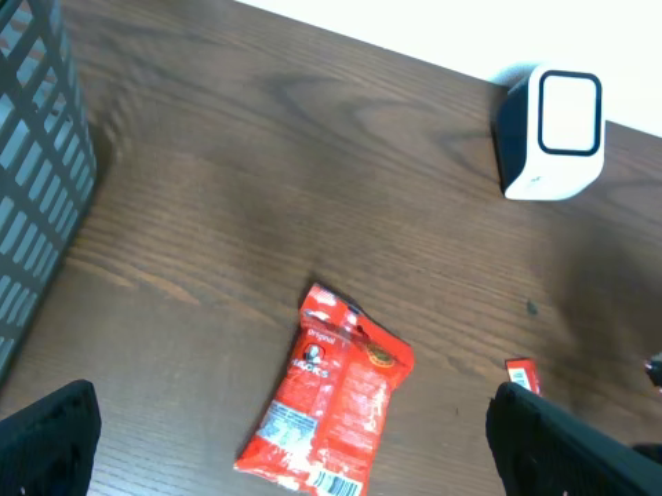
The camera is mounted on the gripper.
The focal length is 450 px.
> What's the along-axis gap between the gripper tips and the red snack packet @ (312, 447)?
About 0.182m.
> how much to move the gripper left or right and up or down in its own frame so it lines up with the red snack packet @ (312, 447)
Right: 0.018m; down: 0.230m.
